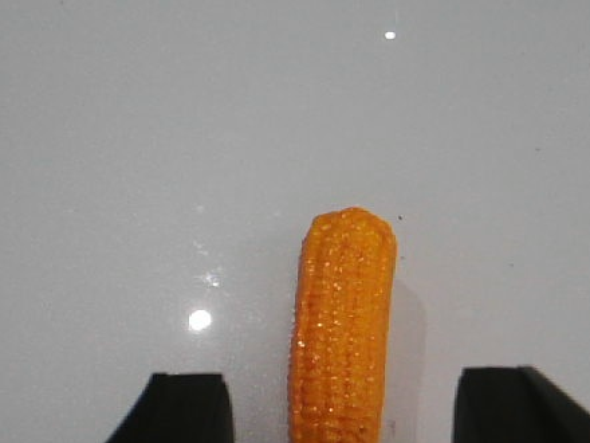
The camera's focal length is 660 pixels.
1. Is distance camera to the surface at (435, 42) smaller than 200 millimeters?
no
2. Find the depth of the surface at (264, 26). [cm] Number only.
48.5
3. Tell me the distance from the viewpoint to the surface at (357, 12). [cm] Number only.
48.3
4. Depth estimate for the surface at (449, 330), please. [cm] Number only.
31.6
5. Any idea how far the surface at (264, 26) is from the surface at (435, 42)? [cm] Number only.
12.3
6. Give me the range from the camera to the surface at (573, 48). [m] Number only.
0.431
